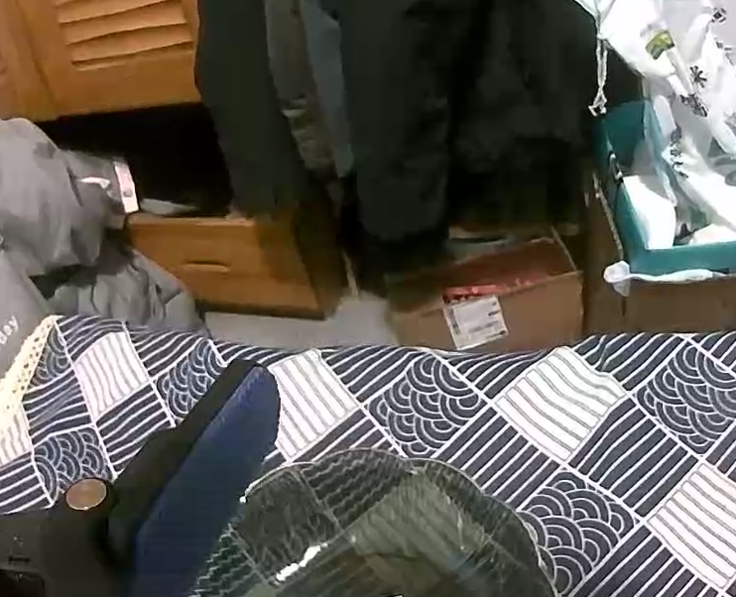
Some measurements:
Prompt: Please compute the straight-line distance between the surface at <547, 6> and the surface at <336, 403>. No need to be exact. Spell it out.
Response: forty-three centimetres

Prompt: I wonder if the surface at <336, 403> is further away from the camera than the surface at <565, 212>. Write 1 for yes and 0 for no.
Response: 0

Prompt: Which is closer: the surface at <547, 6>, the surface at <80, 528>?
Response: the surface at <80, 528>

